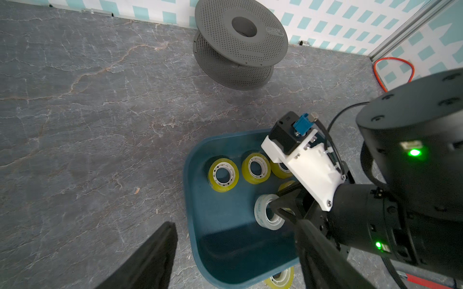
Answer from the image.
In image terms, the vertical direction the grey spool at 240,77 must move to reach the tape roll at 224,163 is down.
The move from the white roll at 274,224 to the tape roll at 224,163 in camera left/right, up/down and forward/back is 3.0 inches to the left, 3.3 inches up and 0.8 inches forward.
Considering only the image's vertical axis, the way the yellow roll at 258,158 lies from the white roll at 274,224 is up.
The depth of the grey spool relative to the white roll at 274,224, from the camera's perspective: farther.
